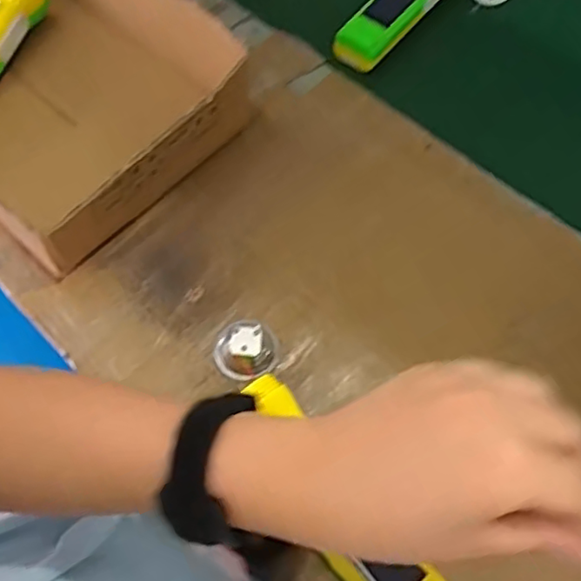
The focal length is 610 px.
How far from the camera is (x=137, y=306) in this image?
437 mm

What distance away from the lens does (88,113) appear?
496 millimetres

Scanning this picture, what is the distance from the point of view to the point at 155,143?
0.413 meters

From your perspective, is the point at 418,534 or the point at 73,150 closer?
the point at 418,534

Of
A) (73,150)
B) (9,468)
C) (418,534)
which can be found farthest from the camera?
(73,150)

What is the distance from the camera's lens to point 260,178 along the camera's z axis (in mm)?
490

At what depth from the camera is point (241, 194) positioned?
1.582ft

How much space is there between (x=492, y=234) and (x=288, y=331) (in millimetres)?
170

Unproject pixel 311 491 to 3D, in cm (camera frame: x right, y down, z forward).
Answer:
(0.7, 8.2, 25.7)

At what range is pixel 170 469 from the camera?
27.7 cm

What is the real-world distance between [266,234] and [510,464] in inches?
11.01

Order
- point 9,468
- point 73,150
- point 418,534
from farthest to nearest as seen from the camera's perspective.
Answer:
point 73,150
point 9,468
point 418,534

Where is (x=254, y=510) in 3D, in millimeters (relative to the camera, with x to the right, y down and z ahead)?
(-17, 94, 263)

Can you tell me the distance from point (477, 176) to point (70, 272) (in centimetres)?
32.5

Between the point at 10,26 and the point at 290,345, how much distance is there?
1.176ft

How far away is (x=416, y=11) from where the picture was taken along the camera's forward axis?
556mm

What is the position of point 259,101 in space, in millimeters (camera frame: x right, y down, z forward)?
(-29, -164, 524)

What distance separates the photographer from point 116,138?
0.501 meters

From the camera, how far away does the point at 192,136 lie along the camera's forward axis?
1.446 ft

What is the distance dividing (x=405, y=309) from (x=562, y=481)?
0.221 meters

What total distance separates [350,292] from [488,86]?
639mm
